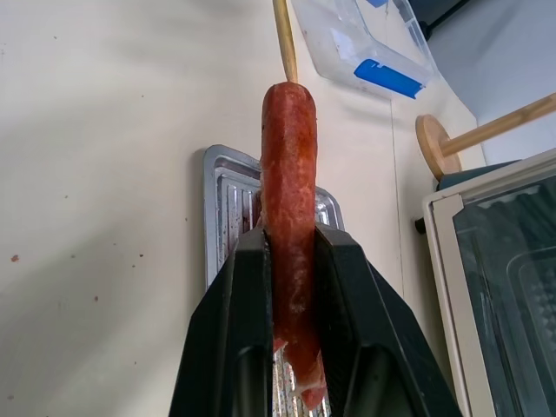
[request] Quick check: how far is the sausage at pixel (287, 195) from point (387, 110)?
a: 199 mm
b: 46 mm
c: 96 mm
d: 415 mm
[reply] d: 415 mm
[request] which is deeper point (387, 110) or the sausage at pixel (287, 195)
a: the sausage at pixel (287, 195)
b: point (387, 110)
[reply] b: point (387, 110)
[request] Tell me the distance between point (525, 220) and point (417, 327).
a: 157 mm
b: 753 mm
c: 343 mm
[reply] c: 343 mm
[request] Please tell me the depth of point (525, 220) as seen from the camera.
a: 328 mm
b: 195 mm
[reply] a: 328 mm
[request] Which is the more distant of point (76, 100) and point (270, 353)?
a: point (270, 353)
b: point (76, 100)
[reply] b: point (76, 100)
